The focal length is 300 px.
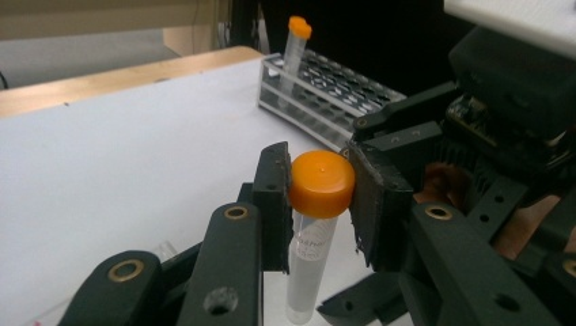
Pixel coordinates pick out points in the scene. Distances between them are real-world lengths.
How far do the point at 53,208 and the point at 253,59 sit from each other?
18.60 inches

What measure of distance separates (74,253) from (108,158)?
113mm

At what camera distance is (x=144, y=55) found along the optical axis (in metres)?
2.051

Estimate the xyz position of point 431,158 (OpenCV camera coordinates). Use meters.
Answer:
(0.070, -0.002, 0.144)

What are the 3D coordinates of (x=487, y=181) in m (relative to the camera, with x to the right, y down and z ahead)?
(0.081, 0.007, 0.119)

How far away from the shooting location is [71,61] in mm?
1787

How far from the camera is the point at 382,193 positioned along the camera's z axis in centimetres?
7.6

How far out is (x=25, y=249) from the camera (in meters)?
0.222

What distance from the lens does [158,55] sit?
2.095 metres

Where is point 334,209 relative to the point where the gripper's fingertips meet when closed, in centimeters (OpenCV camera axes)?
(0.5, 1.3, -1.7)

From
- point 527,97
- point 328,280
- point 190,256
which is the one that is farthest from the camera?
point 328,280

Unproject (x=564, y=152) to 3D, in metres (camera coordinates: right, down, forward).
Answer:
(0.105, -0.004, 0.111)

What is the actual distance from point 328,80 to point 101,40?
2.348 meters

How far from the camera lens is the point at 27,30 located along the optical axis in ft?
3.831

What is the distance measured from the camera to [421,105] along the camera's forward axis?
15.7cm

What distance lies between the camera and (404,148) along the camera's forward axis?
0.141 m

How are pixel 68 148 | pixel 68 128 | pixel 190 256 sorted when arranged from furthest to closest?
1. pixel 68 128
2. pixel 68 148
3. pixel 190 256

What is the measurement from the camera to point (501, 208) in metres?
0.108

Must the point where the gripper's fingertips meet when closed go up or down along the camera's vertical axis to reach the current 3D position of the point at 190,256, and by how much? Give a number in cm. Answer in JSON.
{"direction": "down", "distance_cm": 2.0}

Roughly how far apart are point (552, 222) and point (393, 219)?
70mm

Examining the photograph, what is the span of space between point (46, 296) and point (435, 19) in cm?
105.9

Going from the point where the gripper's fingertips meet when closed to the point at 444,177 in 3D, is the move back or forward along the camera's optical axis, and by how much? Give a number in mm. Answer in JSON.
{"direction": "forward", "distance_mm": 50}

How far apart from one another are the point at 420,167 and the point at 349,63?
1.126 meters

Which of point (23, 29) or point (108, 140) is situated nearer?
point (108, 140)

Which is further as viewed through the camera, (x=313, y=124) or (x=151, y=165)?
(x=313, y=124)

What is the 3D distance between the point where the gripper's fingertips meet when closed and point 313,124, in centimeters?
28.7

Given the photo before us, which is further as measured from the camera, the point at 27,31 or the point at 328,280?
the point at 27,31
